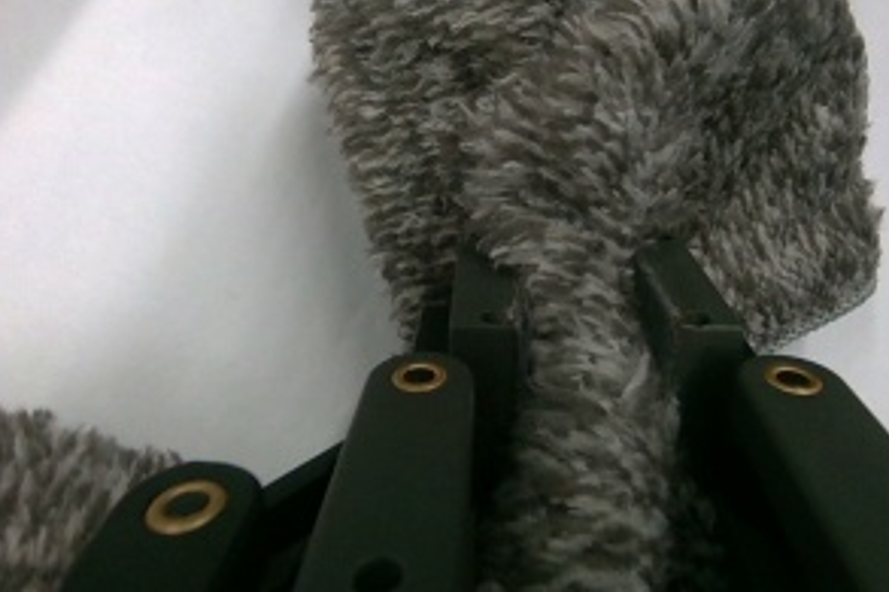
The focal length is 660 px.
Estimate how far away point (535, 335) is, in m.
0.083
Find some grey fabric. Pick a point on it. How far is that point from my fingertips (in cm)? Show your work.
Where the fingertips would meet: pixel (563, 271), depth: about 11.4 cm
Grey fabric: pixel (590, 47), depth: about 9.0 cm
Ahead = object depth - fingertip depth = 9.0 - 11.4 = -2.4 cm
Right of the fingertips: about 0.2 cm
Down from the fingertips: about -3.2 cm
Total distance = sqrt(ahead^2 + right^2 + down^2) = sqrt((-2.4)^2 + 0.2^2 + (-3.2)^2) = 4.0 cm
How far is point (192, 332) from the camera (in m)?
0.135
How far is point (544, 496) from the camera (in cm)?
7.3
